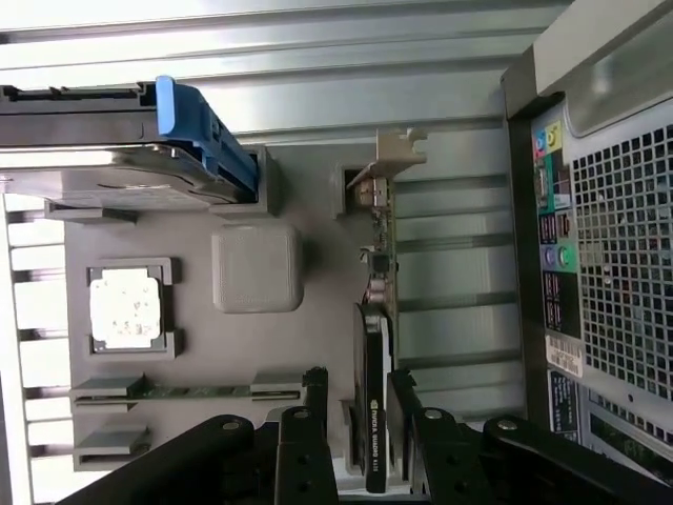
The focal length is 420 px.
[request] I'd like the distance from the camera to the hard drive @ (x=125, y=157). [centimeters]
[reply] about 13 centimeters
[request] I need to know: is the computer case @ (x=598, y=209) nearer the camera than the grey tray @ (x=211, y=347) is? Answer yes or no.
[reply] yes
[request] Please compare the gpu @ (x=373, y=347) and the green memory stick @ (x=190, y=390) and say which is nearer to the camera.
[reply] the gpu
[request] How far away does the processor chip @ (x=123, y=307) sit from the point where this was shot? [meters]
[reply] about 0.26 meters
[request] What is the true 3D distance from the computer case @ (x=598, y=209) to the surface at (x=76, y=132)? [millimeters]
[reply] about 223 millimeters
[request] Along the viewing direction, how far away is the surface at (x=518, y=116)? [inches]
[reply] about 10 inches
